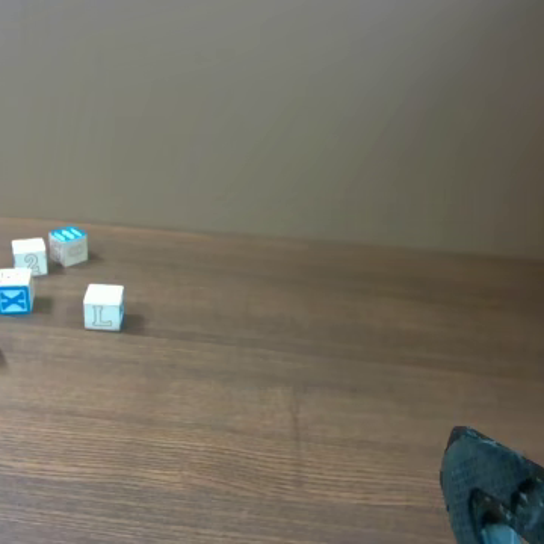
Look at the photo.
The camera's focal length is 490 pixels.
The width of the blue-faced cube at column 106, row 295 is 3.2 cm.
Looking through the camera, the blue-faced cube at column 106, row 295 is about 42.0 cm away.
